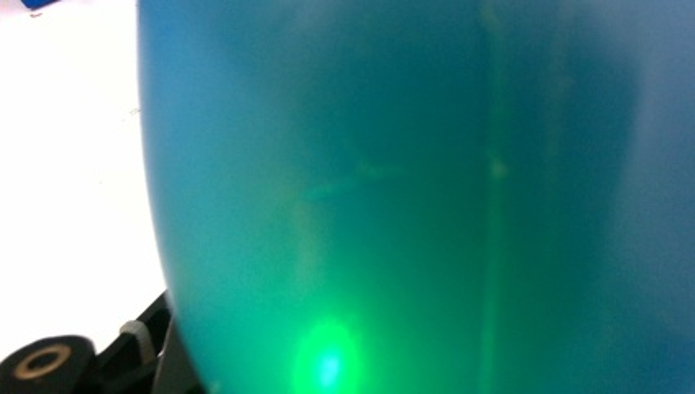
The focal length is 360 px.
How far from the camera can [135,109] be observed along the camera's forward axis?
256mm

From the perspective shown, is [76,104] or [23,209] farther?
[76,104]

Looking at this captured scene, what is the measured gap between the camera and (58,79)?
0.913 ft

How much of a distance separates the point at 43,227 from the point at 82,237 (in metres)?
0.028

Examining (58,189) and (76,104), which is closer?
(58,189)

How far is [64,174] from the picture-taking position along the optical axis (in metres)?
0.228

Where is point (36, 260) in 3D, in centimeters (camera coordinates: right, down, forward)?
(-17.2, 3.5, 19.7)

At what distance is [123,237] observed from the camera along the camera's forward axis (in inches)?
7.94

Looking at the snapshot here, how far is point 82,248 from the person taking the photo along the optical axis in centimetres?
19.9

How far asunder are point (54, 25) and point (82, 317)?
0.287 m

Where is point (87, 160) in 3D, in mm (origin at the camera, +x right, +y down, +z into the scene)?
(-171, -24, 233)

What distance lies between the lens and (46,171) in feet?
0.754

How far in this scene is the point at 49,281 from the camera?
0.190 m

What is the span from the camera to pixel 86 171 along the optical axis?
22.8 centimetres

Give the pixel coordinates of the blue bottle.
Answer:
[410, 189]

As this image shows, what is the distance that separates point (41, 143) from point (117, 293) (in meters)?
0.138

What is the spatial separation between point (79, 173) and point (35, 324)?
9.5cm

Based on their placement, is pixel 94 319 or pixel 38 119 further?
pixel 38 119
